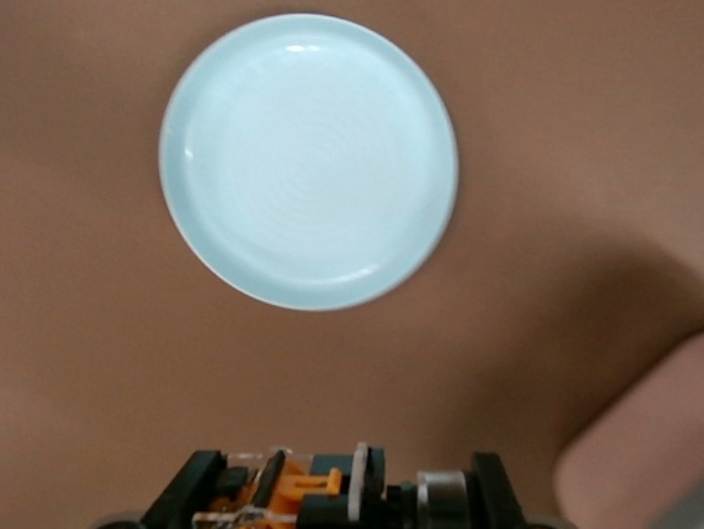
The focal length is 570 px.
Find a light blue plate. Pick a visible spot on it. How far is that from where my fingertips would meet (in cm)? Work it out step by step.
Where the fingertips would meet: pixel (344, 494), depth ≈ 16.4 cm
Light blue plate: pixel (308, 148), depth ≈ 37.2 cm
Forward = object depth − fingertip depth = 37.2 − 16.4 = 20.8 cm
Right of the fingertips ≈ -3.6 cm
Down from the fingertips ≈ -14.7 cm
Straight-line distance = √(forward² + right² + down²) = √(20.8² + (-3.6)² + (-14.7)²) = 25.7 cm
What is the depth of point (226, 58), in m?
0.345
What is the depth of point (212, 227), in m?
0.384
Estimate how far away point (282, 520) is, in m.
0.125
